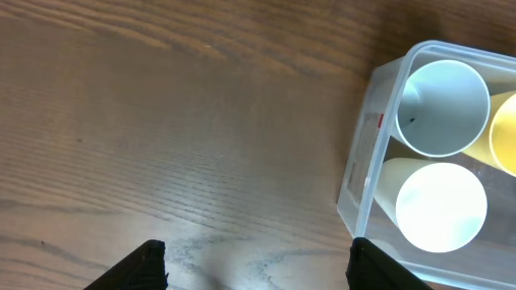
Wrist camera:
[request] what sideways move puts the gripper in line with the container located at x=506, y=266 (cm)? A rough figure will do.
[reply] Right: 30 centimetres
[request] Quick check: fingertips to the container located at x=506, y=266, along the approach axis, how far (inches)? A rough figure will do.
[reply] ~8 inches
